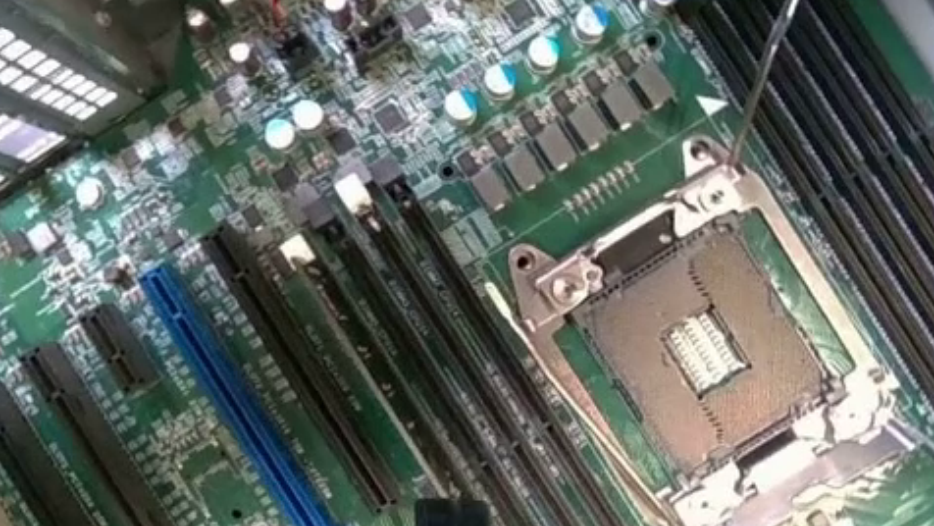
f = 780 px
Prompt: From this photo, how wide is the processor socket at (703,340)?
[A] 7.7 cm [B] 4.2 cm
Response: A

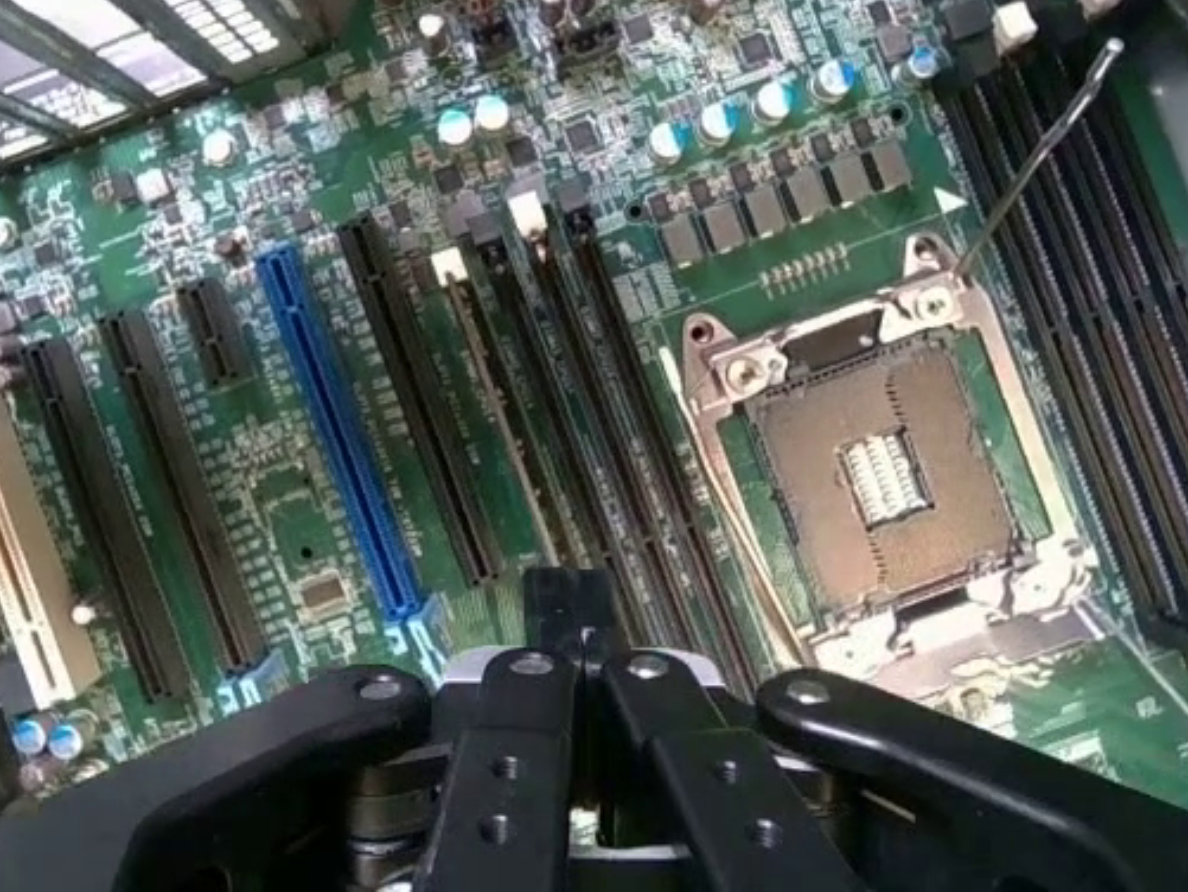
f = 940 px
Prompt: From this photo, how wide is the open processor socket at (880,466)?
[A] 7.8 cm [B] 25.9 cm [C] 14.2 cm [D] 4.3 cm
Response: A

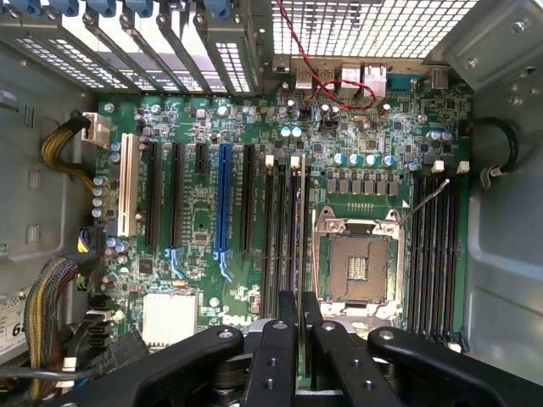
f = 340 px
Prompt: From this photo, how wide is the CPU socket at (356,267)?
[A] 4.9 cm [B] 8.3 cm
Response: A

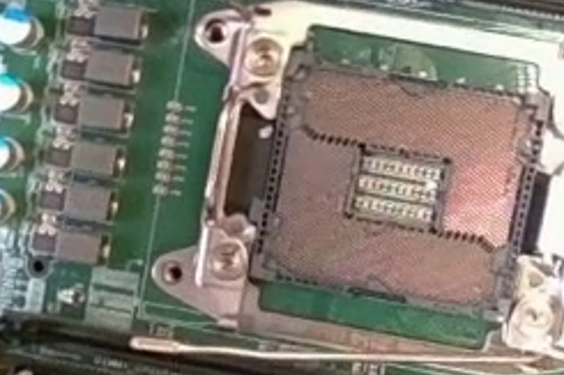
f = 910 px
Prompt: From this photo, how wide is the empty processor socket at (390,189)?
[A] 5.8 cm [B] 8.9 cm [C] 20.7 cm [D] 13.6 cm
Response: A

